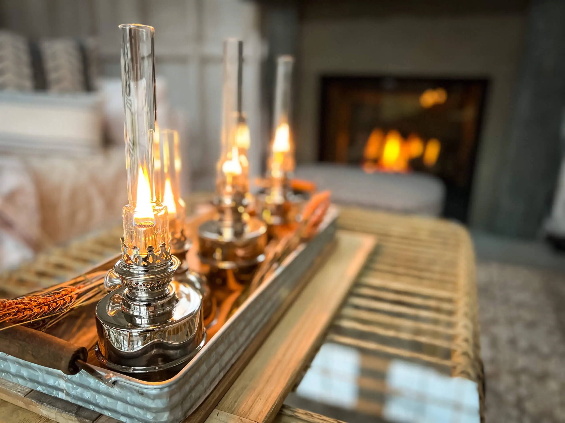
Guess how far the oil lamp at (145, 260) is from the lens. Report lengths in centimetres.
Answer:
Around 57.3 cm.
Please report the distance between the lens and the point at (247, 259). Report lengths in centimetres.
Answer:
74.0 cm from the camera.
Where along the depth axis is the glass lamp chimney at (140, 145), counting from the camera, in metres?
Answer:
Somewhere near 0.561 m.
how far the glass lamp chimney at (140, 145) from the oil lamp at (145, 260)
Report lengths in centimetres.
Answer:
About 11.9 cm, straight-line.
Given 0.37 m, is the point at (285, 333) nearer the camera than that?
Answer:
No
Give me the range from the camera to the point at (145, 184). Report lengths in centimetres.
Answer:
Estimated at 57.2 cm.
